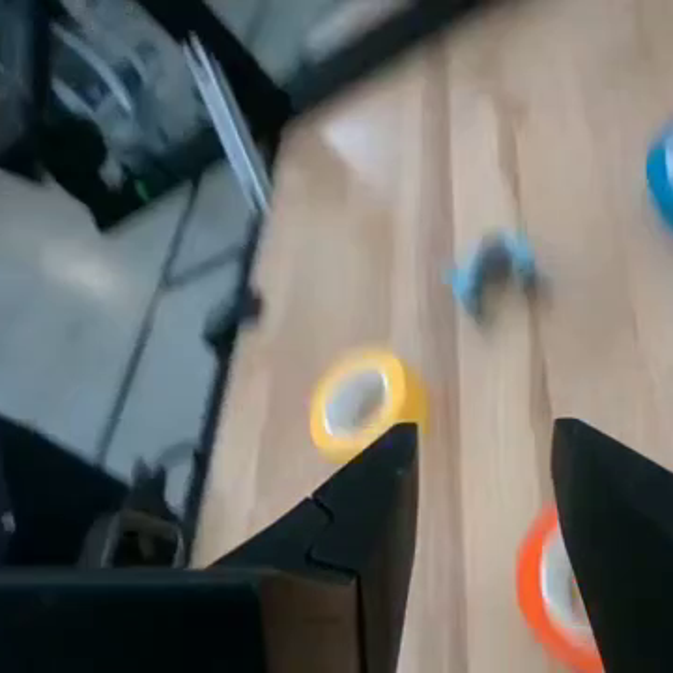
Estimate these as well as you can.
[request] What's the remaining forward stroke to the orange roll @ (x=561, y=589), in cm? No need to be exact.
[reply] The forward offset of the orange roll @ (x=561, y=589) from the gripper's fingertips along the gripper's axis is 8 cm.
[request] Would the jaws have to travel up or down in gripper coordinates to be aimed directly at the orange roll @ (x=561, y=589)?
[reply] In the tool frame, the vertical direction toward the orange roll @ (x=561, y=589) is down.
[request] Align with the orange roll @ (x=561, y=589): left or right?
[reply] Relative to my fingers, the orange roll @ (x=561, y=589) is on my right.
